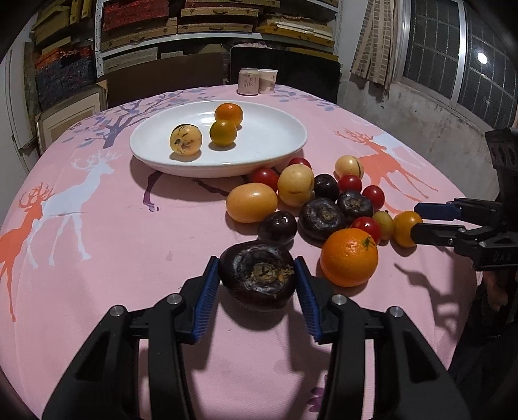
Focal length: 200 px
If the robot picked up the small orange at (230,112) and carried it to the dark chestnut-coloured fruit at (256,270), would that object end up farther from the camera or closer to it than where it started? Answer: Closer.
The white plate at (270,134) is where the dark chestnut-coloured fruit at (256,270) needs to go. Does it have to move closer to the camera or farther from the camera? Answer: Farther.
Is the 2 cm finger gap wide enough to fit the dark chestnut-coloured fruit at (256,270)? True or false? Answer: False.
